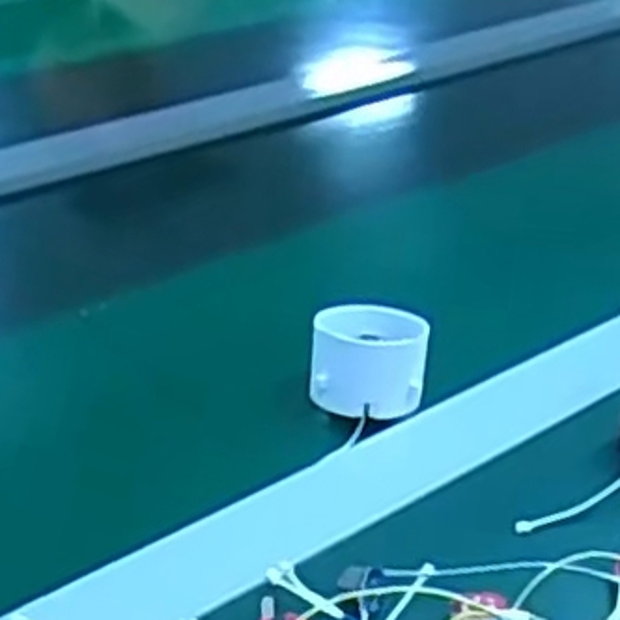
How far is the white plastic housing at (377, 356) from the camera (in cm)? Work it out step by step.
Endpoints: (309, 363), (427, 363)
True span ≈ 5.2 cm
Span in the image = 427 − 309 = 118 px
Focal length ≈ 1160 px
Distance from the camera = focal length × true span ÷ span in the image = 1160 × 5.2 ÷ 118 = 51.1 cm
